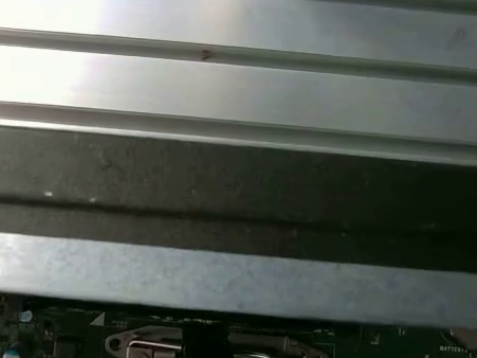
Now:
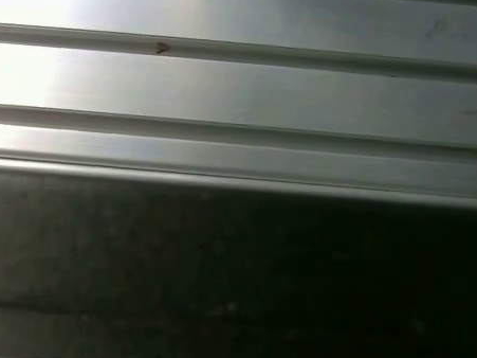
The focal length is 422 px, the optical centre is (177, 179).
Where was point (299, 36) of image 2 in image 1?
[333, 45]
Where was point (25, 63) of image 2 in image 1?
[83, 68]
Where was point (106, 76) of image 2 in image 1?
[157, 81]
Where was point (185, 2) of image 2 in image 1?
[228, 13]
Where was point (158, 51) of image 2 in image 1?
[203, 58]
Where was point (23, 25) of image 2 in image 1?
[80, 34]
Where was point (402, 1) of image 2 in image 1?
[427, 13]
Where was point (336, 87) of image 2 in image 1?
[367, 91]
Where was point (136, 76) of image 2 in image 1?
[185, 81]
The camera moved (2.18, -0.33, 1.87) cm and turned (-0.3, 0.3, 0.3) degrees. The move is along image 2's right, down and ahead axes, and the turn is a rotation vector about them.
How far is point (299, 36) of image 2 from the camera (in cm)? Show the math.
In image 1: (333, 45)
Lens distortion: small
Corrected for the turn = (333, 45) rotated by (0.3, -0.3, -0.3) degrees = (330, 42)
Disparity in x = 330 - 299 = 31 px
Pixels from centre = 330 - 177 = 153 px
Depth = (focal length · move right - pixels from centre · move ahead) / disparity = (422 · 2.18 - 153 · 1.87) / 31 = (919.96 - 286.11) / 31 = 633.85 / 31 = 20.4 cm
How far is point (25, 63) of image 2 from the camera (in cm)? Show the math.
In image 1: (83, 68)
Lens distortion: small
Corrected for the turn = (83, 68) rotated by (0.3, -0.3, -0.3) degrees = (80, 66)
Disparity in x = 80 - 25 = 55 px
Pixels from centre = 80 - 177 = -97 px
Depth = (focal length · move right - pixels from centre · move ahead) / disparity = (422 · 2.18 - (-97) · 1.87) / 55 = (919.96 - (-181.39)) / 55 = 1101.35 / 55 = 20.0 cm
